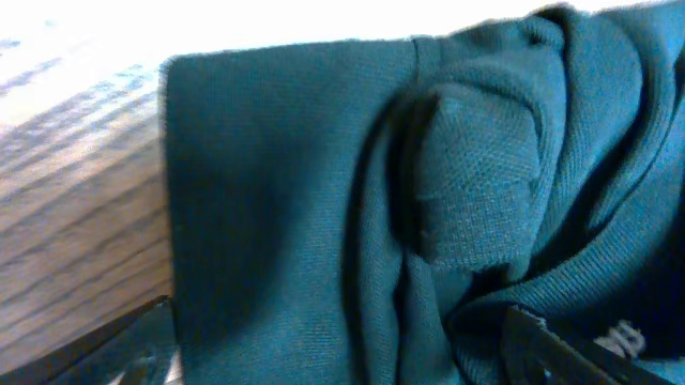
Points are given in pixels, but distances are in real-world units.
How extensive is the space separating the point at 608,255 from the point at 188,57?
118 millimetres

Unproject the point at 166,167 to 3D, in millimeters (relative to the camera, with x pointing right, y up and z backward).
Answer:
(-47, 7, -91)

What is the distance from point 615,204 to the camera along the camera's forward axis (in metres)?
0.09

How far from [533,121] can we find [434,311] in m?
0.05

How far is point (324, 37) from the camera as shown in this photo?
99 millimetres

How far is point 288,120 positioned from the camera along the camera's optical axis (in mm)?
88

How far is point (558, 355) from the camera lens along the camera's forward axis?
0.235 ft

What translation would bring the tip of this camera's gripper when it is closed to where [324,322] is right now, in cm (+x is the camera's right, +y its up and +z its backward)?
(-0.4, -0.2, -0.1)

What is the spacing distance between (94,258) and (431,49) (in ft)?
0.34

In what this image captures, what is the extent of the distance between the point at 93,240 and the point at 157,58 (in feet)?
0.17

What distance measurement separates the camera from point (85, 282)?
0.09 m

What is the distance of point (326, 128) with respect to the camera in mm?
88

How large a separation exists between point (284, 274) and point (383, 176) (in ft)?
0.12

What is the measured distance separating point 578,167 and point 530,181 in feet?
0.05

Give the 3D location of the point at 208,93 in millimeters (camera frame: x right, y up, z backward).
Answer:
(-35, 26, -89)

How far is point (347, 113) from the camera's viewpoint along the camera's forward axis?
0.09 metres

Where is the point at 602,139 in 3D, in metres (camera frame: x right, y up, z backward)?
(0.064, 0.013, -0.085)

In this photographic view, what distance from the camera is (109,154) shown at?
0.09m

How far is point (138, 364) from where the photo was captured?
0.265 feet

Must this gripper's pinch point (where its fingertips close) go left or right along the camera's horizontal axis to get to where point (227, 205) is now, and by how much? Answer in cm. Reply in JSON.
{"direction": "left", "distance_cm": 3.0}

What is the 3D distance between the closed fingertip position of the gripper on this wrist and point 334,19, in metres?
0.08
